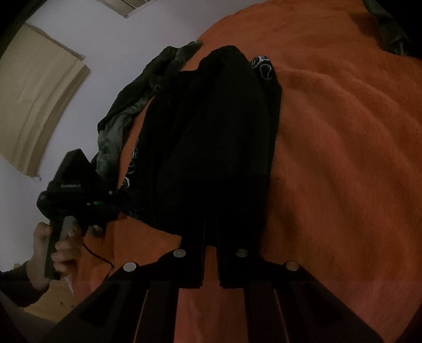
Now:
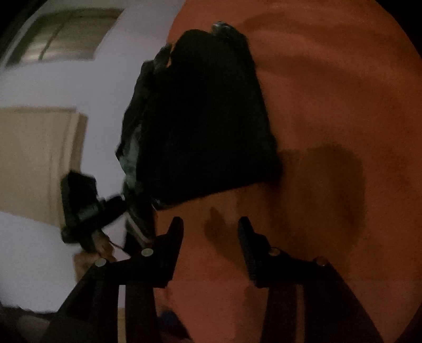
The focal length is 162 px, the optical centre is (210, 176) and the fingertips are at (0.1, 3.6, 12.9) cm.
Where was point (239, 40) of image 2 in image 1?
[274, 86]
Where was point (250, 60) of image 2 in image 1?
[276, 117]
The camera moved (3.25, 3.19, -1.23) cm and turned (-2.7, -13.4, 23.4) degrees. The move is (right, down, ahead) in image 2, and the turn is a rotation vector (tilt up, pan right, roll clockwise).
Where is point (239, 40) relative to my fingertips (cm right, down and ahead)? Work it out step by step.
In image 1: (274, 86)
Lens distortion: too large to triangulate
Depth by eye ~ 15.7 cm
Right of the camera ~ 3.9 cm
Down from the camera ~ -18.4 cm
From the fingertips = (right, down, depth) - fingertips = (3.9, -18.4, 15.7) - (0.1, 3.6, 12.9) = (3.8, -22.0, 2.8) cm
Between the fingers? no
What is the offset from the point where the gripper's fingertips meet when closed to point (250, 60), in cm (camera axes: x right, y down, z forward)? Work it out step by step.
In image 1: (276, 117)
Lens distortion: too large to triangulate
Depth by eye ~ 15.4 cm
Right of the camera ~ 4.9 cm
Down from the camera ~ -14.1 cm
From the fingertips = (right, down, depth) - fingertips = (4.9, -14.1, 15.4) - (0.1, 3.6, 12.9) = (4.8, -17.7, 2.5) cm
Between the fingers? no
